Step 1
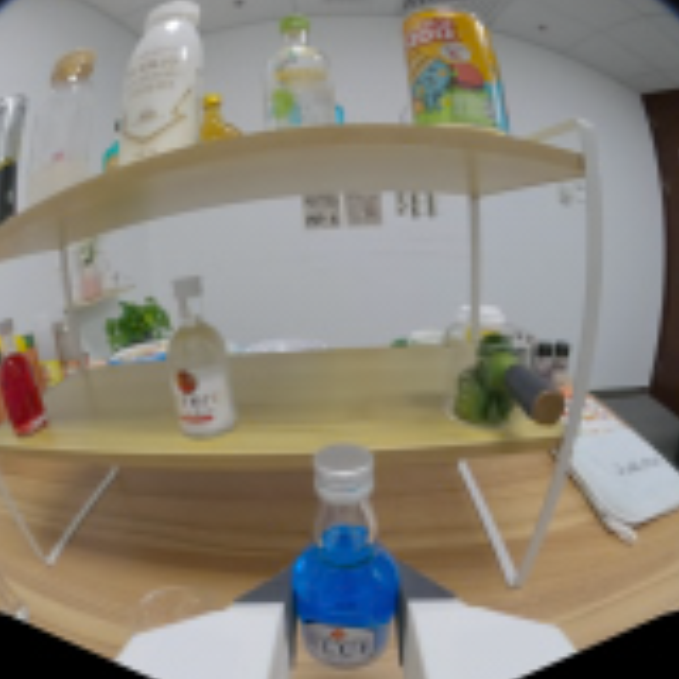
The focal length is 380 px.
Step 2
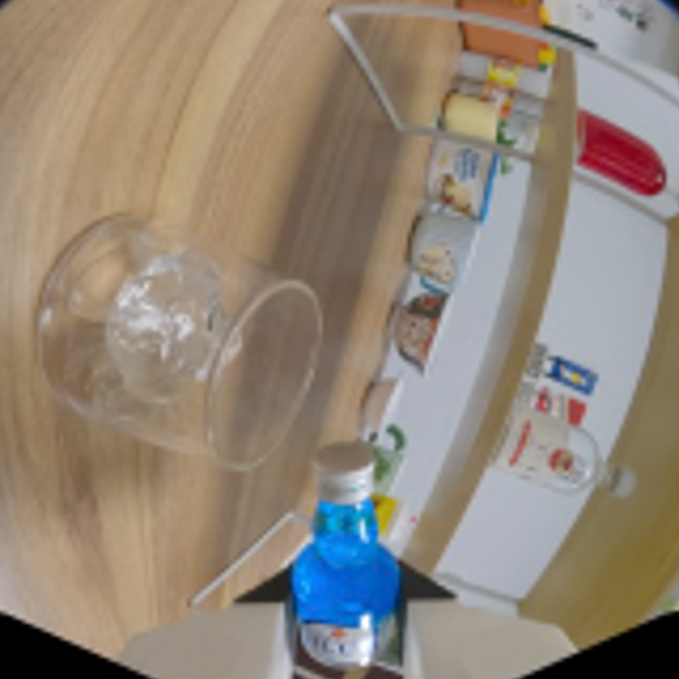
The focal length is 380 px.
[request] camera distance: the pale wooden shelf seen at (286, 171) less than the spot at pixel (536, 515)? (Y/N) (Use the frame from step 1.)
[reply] Y
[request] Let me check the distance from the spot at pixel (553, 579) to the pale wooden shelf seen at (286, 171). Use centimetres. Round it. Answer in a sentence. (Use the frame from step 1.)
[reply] The pale wooden shelf seen at (286, 171) lies at a distance from the spot at pixel (553, 579) of about 39 centimeters.
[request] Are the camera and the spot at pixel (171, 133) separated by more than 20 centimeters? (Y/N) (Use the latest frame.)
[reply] N
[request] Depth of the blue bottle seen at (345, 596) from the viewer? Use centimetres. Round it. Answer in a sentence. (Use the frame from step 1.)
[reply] The image puts the blue bottle seen at (345, 596) at a depth of 9 centimeters.
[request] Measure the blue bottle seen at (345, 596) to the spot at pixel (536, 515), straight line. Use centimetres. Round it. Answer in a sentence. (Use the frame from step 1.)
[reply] Taking depth into account, the blue bottle seen at (345, 596) and the spot at pixel (536, 515) are 34 centimeters apart.
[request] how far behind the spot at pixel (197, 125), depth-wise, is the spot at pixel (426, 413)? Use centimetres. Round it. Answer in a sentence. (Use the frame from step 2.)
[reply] Taking the spot at pixel (197, 125) as the reference, the spot at pixel (426, 413) is farther away by 187 centimeters.
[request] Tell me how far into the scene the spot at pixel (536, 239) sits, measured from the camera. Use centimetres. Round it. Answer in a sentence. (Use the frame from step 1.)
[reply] Measured from the camera, the spot at pixel (536, 239) is 194 centimeters away.
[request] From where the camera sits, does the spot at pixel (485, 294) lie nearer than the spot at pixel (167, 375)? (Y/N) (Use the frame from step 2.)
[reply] N
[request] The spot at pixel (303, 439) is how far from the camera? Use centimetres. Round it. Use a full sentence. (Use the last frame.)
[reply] The camera's distance to the spot at pixel (303, 439) comes out to 40 centimeters.
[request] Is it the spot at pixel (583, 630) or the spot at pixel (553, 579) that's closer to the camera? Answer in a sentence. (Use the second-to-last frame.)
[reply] Of the spot at pixel (583, 630) and the spot at pixel (553, 579), the camera is closer to the spot at pixel (583, 630).
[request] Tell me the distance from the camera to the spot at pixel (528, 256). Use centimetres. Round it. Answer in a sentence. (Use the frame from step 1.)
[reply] The camera depth at the spot at pixel (528, 256) is 198 centimeters.
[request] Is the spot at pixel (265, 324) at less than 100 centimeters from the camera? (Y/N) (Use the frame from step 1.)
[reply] N
